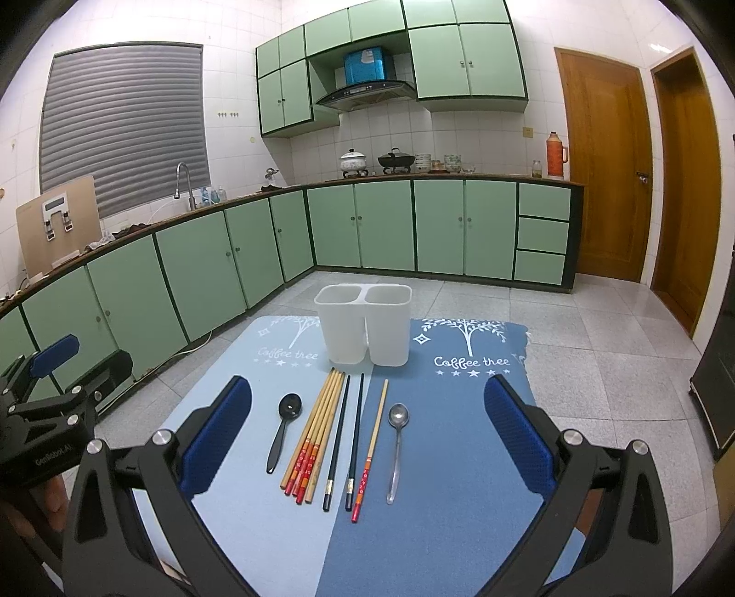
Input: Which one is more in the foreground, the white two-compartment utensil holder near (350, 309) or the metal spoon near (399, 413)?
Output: metal spoon
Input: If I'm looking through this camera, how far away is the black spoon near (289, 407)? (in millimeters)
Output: 383
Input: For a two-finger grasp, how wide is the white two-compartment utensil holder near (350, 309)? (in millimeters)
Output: 142
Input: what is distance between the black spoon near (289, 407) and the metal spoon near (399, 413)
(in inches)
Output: 6
